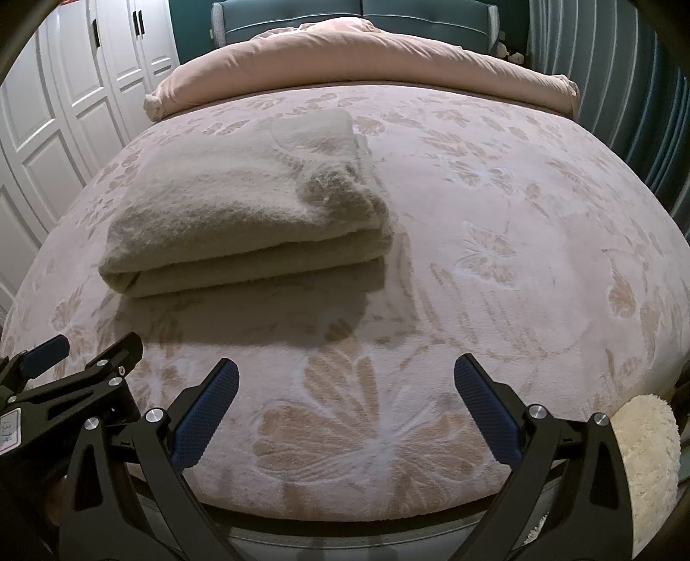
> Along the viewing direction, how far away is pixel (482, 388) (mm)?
approx. 82 mm
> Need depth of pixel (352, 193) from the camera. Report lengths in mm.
approx. 140 mm
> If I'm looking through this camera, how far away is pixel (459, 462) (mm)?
approx. 111 mm
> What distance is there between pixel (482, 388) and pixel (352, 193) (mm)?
approx. 113 mm
